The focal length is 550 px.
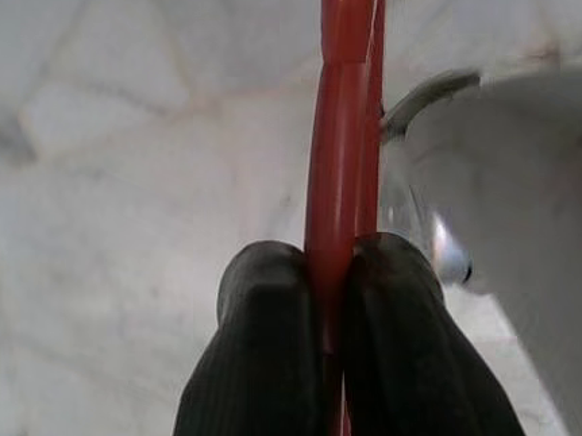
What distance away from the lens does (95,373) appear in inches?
27.12

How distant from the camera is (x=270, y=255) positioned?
89 millimetres

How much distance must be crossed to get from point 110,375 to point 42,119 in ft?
1.071

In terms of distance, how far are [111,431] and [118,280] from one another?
0.208 meters

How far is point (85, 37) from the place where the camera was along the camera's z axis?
1.994ft

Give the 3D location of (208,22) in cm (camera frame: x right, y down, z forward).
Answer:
(-9.0, -21.4, 59.5)

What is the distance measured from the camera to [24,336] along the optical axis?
0.696 m

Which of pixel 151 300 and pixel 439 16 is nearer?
pixel 439 16

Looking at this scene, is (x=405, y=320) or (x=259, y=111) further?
(x=259, y=111)

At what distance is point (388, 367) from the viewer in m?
0.064

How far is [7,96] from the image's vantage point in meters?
0.627

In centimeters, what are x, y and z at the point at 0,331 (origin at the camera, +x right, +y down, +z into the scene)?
(-37.7, 14.8, 69.8)

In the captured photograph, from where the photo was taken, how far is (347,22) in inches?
3.45

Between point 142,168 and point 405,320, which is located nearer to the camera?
point 405,320

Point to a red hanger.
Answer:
(349, 66)

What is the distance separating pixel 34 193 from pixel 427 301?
2.180 ft

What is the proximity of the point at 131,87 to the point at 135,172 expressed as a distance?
0.316ft

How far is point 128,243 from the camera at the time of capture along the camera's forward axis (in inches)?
25.69
